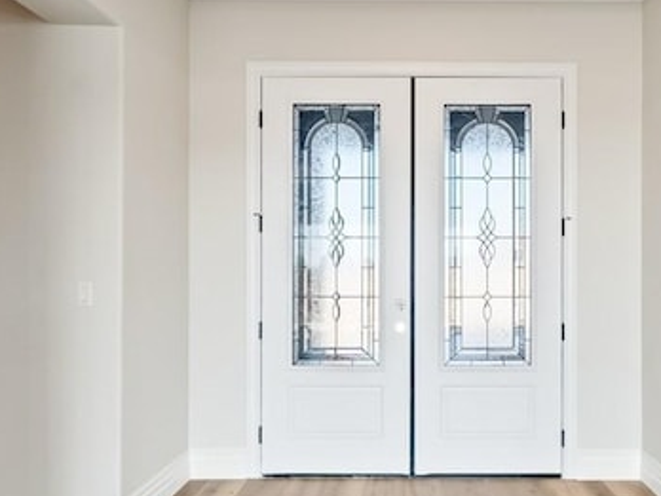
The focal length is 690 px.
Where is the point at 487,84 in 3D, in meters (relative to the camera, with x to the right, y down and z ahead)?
(0.93, -0.96, 4.04)

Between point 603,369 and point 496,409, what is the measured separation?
2.20 feet

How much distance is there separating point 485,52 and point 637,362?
203 centimetres

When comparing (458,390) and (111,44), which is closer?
(111,44)

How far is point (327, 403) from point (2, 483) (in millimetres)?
1669

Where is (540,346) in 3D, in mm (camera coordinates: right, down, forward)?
(1242, 584, 3952)

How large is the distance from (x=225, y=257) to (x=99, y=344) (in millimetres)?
1095

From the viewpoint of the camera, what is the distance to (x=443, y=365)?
402 centimetres

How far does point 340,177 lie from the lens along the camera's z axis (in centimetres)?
413

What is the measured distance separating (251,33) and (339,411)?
7.49 feet

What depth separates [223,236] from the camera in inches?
165

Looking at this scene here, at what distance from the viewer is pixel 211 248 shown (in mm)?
4184

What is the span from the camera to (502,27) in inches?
159

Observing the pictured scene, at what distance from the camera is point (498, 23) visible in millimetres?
4040

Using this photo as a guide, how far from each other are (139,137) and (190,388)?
1.51 m

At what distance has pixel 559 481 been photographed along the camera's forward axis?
384cm

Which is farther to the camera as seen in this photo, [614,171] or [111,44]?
[614,171]

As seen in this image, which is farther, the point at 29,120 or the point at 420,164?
the point at 420,164

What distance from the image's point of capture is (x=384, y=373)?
4.05 metres

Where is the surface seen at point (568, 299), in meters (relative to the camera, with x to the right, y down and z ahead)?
(1.40, 0.30, 3.92)

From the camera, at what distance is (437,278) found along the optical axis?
4030 millimetres
